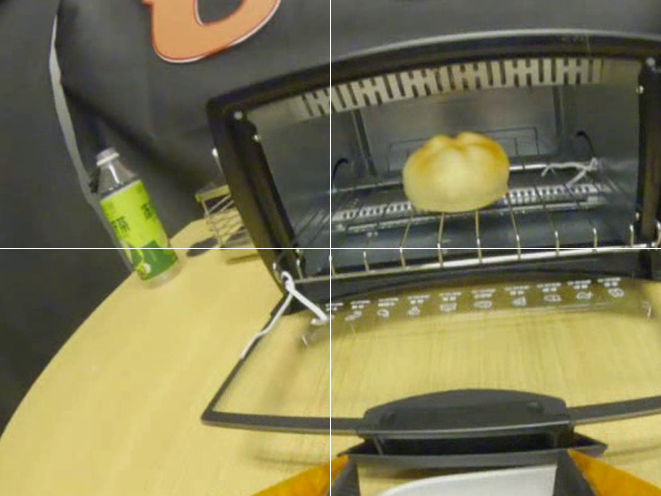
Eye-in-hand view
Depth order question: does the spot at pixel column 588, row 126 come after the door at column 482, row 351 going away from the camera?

Yes

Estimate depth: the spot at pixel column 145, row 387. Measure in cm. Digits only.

30.4

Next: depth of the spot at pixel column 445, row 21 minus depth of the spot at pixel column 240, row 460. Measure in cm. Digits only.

32.2

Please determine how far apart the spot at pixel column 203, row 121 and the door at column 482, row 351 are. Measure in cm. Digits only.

65.3

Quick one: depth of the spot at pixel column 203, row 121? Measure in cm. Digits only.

67.4

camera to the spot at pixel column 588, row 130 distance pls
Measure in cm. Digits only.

29.3

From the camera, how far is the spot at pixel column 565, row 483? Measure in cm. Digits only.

9.4

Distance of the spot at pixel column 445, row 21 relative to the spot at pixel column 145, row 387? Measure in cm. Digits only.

65.3

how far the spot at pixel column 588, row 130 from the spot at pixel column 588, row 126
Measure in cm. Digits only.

0.5

